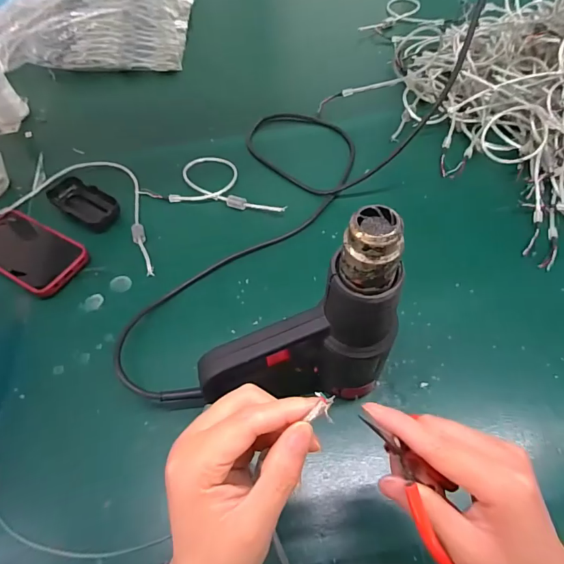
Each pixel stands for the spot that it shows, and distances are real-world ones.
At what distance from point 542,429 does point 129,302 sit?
46.1 centimetres

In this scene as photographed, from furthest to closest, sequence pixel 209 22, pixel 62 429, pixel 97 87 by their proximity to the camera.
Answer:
pixel 209 22 → pixel 97 87 → pixel 62 429

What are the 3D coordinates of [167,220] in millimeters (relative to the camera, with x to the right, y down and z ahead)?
(-157, -84, 548)

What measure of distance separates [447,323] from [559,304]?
130mm

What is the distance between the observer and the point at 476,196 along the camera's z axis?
1.782 ft

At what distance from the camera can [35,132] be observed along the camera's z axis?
0.685 m

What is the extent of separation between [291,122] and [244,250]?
26.0cm

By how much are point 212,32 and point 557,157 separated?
135.9cm

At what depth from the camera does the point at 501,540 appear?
0.196 m

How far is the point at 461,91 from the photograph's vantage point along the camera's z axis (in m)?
0.626

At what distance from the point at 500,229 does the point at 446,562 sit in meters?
0.423

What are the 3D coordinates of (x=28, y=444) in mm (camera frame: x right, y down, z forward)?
(-254, 163, 400)

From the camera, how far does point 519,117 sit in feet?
1.920

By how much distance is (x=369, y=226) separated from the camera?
0.253 meters

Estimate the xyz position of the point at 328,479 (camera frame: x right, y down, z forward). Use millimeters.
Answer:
(43, 183, 370)

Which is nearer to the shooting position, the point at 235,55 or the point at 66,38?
the point at 66,38

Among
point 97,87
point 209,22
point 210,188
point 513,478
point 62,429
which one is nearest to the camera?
point 513,478

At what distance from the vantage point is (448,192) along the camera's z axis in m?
0.553

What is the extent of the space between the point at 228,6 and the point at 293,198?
126.9cm

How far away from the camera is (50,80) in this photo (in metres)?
0.756

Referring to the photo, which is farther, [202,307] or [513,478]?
[202,307]

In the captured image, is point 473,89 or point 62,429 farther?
point 473,89

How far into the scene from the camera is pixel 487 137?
57.9cm
